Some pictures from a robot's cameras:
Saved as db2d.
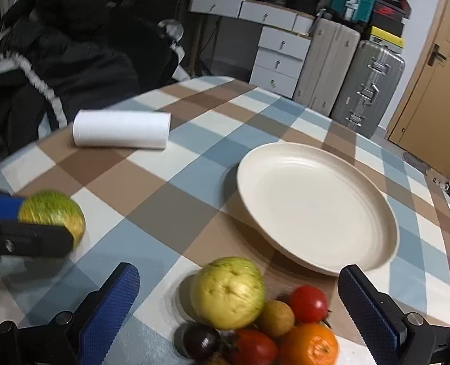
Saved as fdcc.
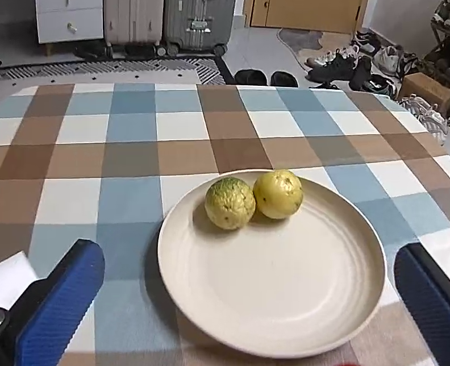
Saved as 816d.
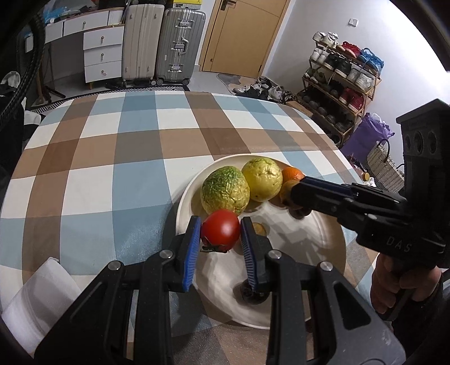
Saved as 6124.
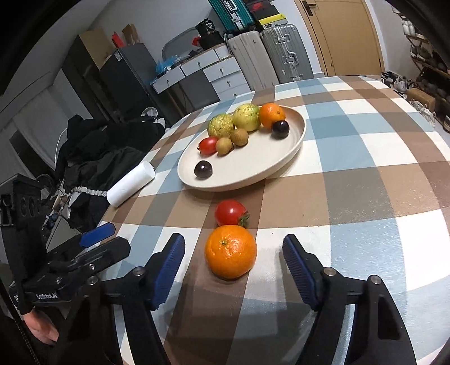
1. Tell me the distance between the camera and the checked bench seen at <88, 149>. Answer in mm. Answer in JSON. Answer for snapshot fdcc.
{"value_mm": 391}
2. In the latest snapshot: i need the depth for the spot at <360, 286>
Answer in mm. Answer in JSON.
{"value_mm": 61}
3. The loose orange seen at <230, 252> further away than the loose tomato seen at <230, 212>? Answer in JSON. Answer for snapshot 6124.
{"value": false}
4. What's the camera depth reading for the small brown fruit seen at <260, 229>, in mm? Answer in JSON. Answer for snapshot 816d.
{"value_mm": 152}
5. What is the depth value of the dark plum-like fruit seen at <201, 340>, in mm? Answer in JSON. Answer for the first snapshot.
{"value_mm": 122}
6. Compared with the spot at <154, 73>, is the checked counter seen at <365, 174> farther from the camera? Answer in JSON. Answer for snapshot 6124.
{"value": false}
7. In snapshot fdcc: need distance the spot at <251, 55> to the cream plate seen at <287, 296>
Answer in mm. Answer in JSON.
{"value_mm": 1682}
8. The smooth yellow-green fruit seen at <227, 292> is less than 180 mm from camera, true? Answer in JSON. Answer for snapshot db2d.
{"value": true}
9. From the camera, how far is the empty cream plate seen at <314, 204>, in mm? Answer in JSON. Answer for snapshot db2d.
{"value_mm": 263}
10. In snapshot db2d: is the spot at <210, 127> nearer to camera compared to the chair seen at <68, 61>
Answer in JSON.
{"value": true}
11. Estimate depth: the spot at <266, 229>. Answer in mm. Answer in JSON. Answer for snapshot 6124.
{"value_mm": 151}
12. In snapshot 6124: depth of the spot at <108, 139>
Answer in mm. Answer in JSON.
{"value_mm": 599}
